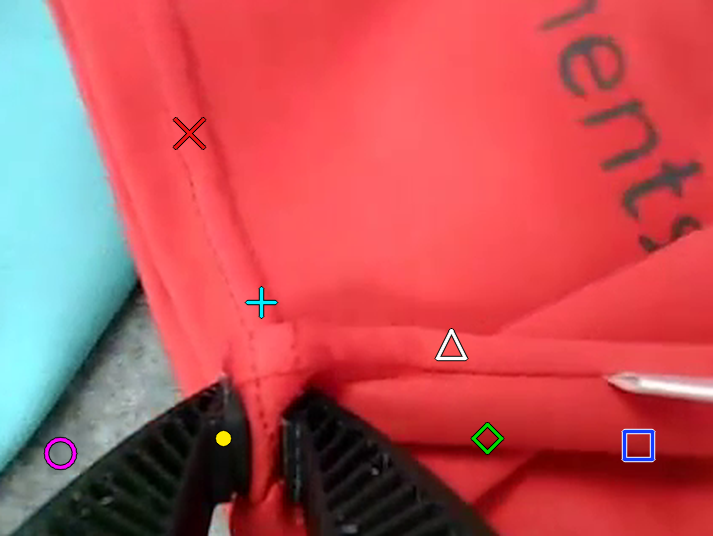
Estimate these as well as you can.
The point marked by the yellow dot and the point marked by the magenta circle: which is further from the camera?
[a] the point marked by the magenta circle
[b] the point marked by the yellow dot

a

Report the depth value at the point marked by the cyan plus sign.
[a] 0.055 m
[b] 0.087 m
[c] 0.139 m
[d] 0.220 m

c

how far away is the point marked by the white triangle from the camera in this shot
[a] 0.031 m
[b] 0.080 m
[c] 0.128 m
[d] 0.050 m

c

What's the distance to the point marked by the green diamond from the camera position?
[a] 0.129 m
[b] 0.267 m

a

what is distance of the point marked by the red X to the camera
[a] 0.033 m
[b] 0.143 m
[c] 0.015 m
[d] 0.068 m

b

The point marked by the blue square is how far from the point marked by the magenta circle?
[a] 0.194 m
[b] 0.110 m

b

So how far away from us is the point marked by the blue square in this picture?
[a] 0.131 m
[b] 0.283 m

a

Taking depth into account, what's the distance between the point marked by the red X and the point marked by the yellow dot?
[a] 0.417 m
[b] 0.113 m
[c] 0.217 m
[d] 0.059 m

d

